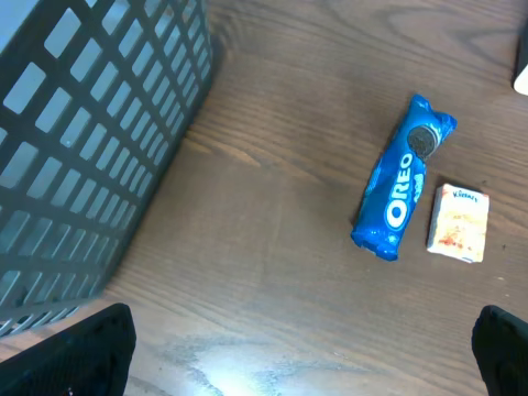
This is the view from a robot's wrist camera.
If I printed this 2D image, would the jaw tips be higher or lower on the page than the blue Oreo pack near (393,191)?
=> Lower
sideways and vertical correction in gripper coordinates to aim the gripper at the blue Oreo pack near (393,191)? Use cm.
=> Right 9.8 cm / down 9.0 cm
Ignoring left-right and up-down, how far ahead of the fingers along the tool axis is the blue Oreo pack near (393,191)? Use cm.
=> 27.8 cm
